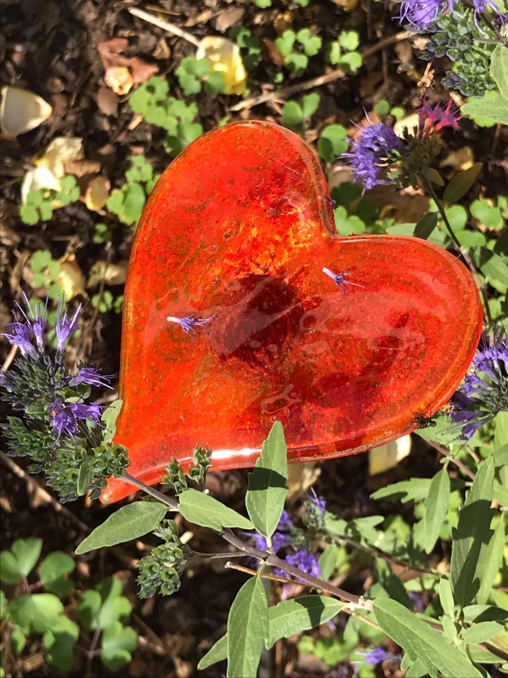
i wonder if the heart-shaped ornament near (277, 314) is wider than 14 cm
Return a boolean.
False
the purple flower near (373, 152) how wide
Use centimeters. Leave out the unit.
1.5
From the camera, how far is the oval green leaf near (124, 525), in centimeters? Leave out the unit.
23.1
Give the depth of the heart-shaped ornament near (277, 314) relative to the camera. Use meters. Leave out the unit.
0.269
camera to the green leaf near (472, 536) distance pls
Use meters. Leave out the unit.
0.263
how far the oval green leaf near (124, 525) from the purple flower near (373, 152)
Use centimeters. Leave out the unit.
14.1
